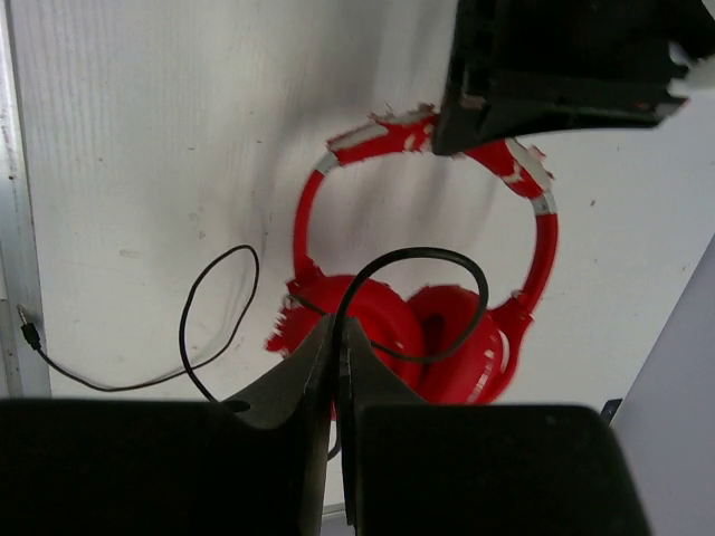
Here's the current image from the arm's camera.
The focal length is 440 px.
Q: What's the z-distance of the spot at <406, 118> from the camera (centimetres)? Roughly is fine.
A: Roughly 24 cm.
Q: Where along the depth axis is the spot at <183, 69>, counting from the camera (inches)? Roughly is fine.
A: Roughly 11 in.
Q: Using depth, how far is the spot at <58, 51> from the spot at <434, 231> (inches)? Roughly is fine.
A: Roughly 12 in.
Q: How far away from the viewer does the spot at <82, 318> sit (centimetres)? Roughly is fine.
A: Roughly 32 cm.
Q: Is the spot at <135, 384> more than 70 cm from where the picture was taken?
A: Nope.
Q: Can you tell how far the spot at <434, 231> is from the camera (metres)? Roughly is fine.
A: Roughly 0.39 m.
